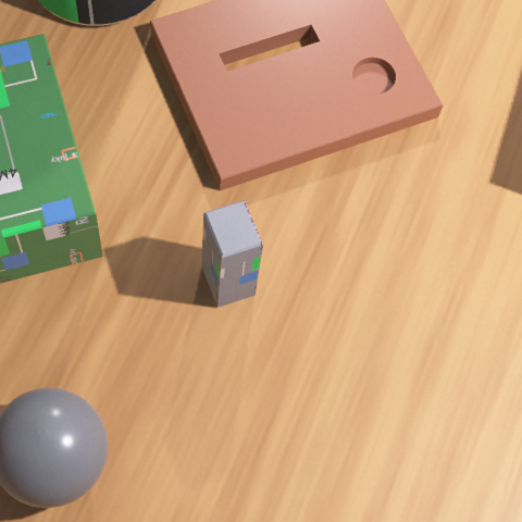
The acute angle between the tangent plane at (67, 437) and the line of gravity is 66 deg.
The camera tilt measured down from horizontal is 66 deg.
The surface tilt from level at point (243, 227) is 0 deg.
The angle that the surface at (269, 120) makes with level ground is 0 deg.
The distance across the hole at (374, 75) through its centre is 2 cm.
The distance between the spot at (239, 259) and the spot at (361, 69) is 13 cm.
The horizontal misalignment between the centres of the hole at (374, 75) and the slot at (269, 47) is 5 cm.
